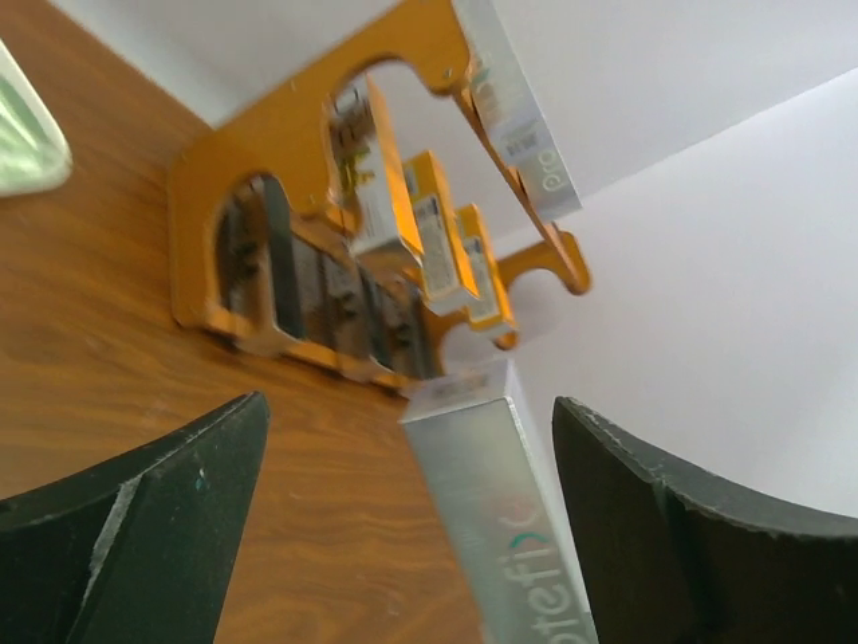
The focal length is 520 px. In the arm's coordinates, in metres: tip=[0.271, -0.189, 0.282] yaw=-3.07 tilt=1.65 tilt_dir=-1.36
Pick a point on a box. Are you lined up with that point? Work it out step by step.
Box: at (448, 275)
Spot straight below the gripper: left of the image
Error right in the image ≈ 0.169 m
Error up in the image ≈ 0.346 m
Image right, in the arm's axes = (cos(yaw), sin(yaw)) = (cos(-3.07), sin(-3.07)) = (-0.997, -0.072)
Image up, in the arm's axes = (-sin(yaw), cos(yaw)) = (0.072, -0.997)
Move = error right · image right + error up · image up = 0.169 · (-0.997, -0.072) + 0.346 · (0.072, -0.997) = (-0.144, -0.357) m
New position = tip + move = (0.271, -0.189) + (-0.144, -0.357) = (0.127, -0.546) m
Length of the move = √((-0.144)² + (-0.357)²) = 0.385 m
Lined up (within 0.02 m)? 0.385 ≥ 0.02, so no
